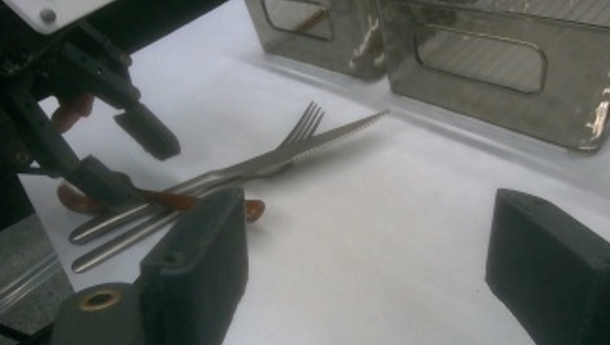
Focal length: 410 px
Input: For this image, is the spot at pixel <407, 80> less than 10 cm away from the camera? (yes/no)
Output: No
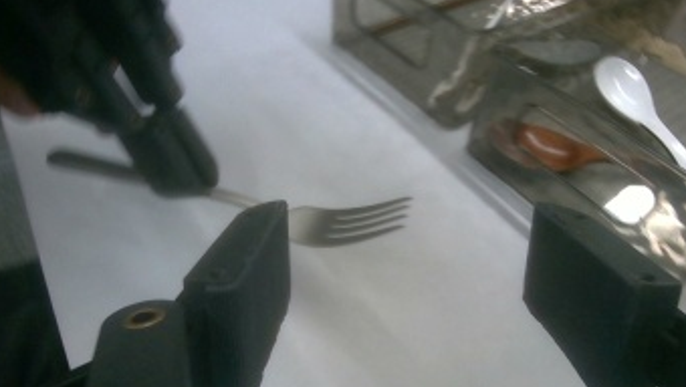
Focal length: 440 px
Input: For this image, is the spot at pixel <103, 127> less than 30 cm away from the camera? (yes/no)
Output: Yes
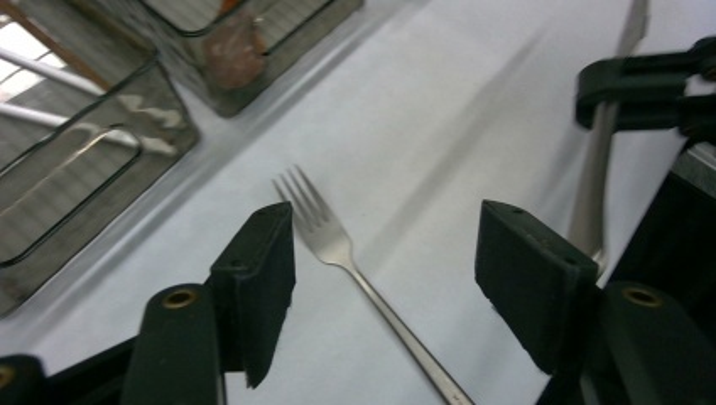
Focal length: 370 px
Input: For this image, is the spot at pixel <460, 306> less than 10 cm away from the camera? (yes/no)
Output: No
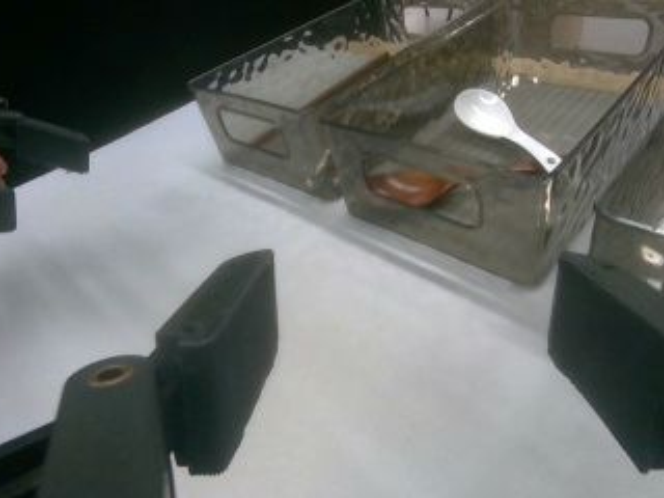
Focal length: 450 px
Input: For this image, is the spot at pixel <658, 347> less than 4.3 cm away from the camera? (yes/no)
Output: No
